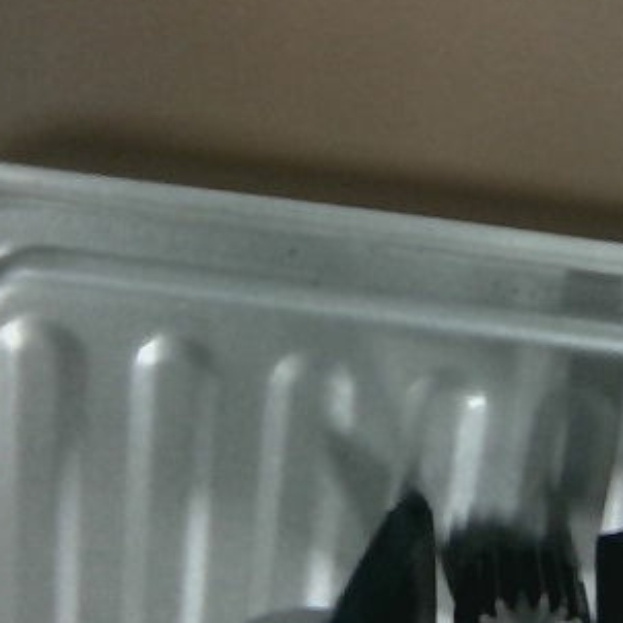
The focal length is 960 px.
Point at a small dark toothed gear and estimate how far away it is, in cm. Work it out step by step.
Position in the image: (518, 597)
Edge pixels: (454, 622), (589, 610)
Size in pixels = sqrt((589 - 454)**2 + (622 - 610)**2) = 136 px
True size ~ 1.9 cm
Depth = focal length * true size / size in pixels = 960 * 1.9 / 136 = 13.4 cm
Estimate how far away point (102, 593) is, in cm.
15.1
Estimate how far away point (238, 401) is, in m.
0.14
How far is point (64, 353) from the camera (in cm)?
14.2
